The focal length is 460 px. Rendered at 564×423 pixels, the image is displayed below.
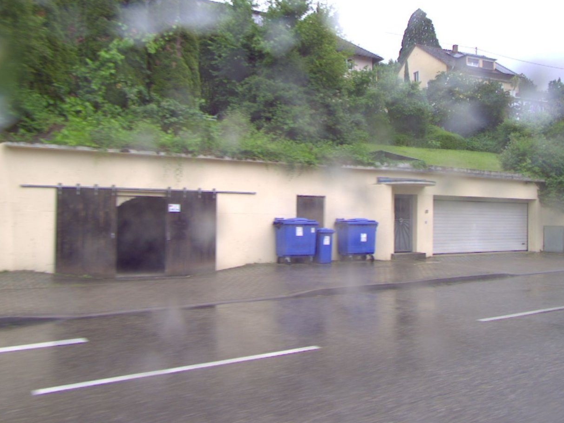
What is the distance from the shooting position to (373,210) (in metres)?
15.8

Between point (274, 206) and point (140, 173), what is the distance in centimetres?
419

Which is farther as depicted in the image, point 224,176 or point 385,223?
point 385,223

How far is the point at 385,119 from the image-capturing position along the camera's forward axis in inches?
1363

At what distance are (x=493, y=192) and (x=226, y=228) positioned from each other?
1184 centimetres

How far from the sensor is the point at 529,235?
20.9 metres

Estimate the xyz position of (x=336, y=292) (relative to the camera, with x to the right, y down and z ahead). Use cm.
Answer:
(118, 170, 1021)

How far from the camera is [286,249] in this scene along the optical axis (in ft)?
44.9

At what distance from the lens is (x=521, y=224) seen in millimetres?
21087

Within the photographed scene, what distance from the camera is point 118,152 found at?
39.4 ft

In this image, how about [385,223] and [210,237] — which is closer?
[210,237]

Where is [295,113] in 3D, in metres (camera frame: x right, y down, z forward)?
(0.44, -3.20, 15.67)

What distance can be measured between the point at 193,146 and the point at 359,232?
588 cm

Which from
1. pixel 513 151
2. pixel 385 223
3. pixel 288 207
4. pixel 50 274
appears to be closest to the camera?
pixel 50 274

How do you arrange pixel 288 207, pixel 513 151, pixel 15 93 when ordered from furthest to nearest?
pixel 513 151, pixel 288 207, pixel 15 93

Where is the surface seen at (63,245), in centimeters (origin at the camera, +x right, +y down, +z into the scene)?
(-557, 84, 1132)

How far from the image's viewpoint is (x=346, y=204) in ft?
51.1

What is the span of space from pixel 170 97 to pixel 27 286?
7320 millimetres

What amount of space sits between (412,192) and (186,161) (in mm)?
8424

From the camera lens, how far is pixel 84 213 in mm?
11610

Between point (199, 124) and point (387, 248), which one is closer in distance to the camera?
point (199, 124)

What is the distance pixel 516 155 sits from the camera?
21184 millimetres

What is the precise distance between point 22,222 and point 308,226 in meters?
7.86
